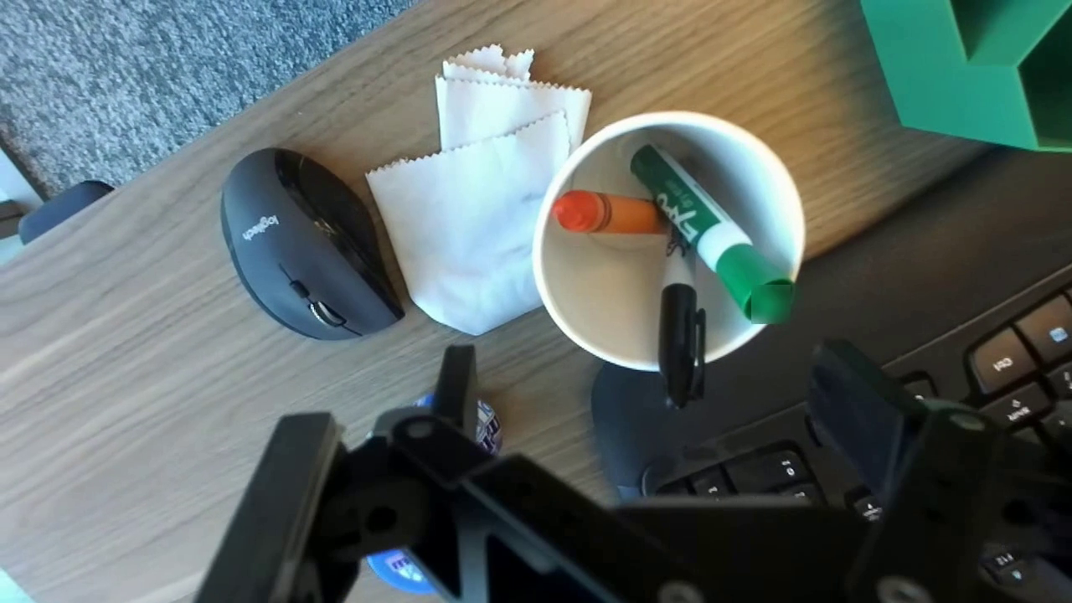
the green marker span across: 0.017 meters
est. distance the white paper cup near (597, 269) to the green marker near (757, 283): 0.084 meters
